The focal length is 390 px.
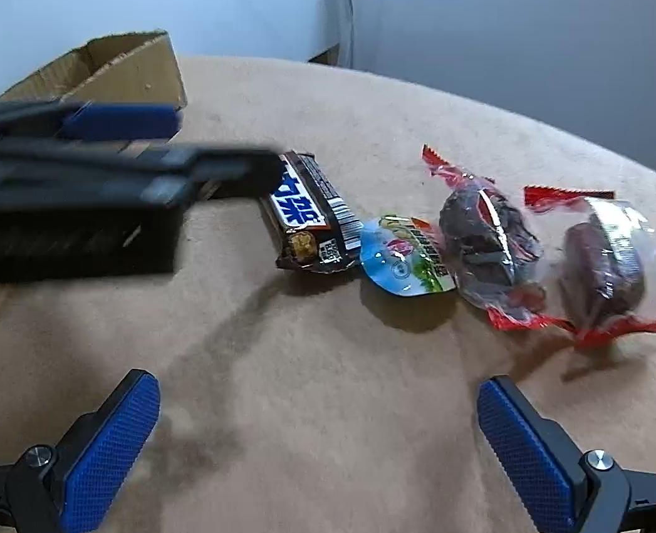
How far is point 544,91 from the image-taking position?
523 mm

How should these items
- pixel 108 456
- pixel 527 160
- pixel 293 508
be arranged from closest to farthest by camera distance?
pixel 108 456
pixel 293 508
pixel 527 160

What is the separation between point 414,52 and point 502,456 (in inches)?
27.54

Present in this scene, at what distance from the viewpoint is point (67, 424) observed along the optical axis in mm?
116

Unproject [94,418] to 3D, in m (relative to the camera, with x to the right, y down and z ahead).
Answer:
(-0.056, 0.037, 0.076)

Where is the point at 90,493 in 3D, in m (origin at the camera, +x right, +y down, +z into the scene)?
(-0.051, 0.049, 0.060)

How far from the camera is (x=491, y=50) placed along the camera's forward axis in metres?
0.53

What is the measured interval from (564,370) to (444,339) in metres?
0.05

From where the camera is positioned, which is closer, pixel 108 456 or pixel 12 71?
pixel 108 456

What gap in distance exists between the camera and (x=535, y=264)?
118 millimetres

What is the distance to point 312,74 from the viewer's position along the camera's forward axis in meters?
0.28

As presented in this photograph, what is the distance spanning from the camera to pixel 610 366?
4.60 inches

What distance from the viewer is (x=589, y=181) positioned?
18.3cm

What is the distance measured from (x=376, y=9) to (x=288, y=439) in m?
0.71

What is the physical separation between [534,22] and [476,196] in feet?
1.82

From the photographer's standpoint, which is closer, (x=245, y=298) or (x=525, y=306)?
(x=525, y=306)

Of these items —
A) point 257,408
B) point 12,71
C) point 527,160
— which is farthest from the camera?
point 12,71

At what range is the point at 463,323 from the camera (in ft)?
0.45

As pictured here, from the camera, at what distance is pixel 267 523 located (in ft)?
0.32

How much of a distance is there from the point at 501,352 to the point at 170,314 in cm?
12.9

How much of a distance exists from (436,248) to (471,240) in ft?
0.06

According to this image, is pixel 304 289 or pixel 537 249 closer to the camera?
pixel 537 249

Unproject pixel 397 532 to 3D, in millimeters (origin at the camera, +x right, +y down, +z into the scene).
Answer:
(21, 78, 92)
